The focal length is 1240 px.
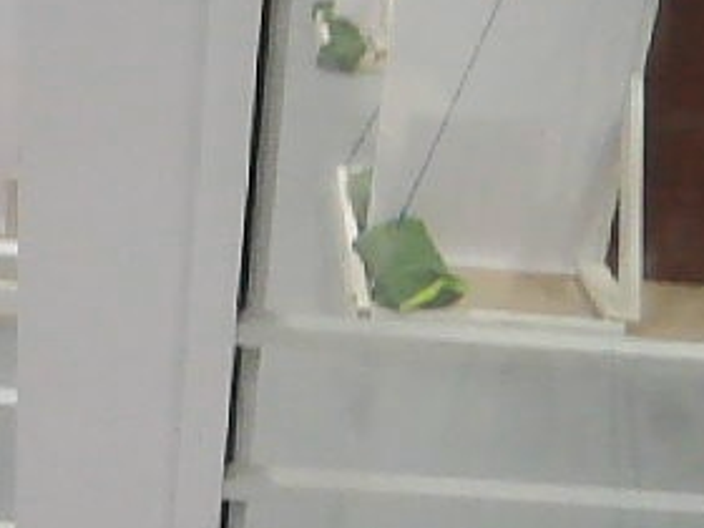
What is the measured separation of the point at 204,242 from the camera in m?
0.427

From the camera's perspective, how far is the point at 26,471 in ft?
1.489

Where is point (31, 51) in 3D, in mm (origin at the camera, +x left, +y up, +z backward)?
(104, 69, -404)

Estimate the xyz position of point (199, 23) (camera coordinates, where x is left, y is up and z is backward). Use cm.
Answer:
(5.0, 7.8, -40.6)

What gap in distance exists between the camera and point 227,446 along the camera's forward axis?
1.536ft

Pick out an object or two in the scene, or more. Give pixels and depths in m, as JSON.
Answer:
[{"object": "white upright frame member", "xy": [137, 217], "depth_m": 0.423}]

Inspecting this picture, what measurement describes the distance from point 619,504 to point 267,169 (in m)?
0.192

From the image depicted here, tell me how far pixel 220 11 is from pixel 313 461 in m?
0.177

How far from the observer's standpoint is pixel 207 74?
40.8 cm

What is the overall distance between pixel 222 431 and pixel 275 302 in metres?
0.051

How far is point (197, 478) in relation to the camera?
1.494 ft

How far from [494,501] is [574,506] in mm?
32

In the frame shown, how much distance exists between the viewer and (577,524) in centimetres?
49.6

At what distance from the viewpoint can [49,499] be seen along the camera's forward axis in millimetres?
458

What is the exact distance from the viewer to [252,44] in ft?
1.344
